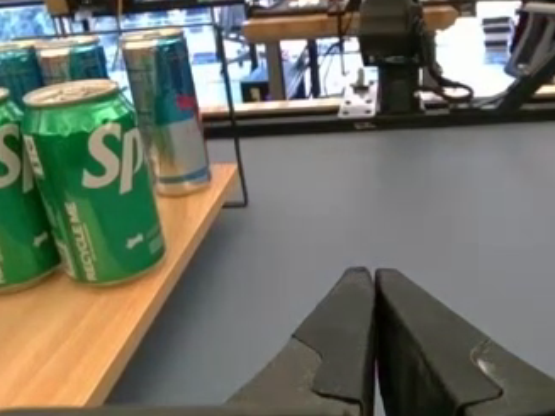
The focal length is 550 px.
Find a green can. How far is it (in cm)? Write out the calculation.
Position in the image: (84, 141)
Edge pixels: (43, 195), (146, 166)
Size in the image = sqrt((146 - 43)^2 + (195 - 166)^2) = 107 px
Physical size: about 6.2 cm
Distance = focal length * physical size / size in the image = 550 * 6.2 / 107 = 31.9 cm
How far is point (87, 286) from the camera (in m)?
0.36
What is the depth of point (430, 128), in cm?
76.6
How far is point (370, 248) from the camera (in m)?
0.47
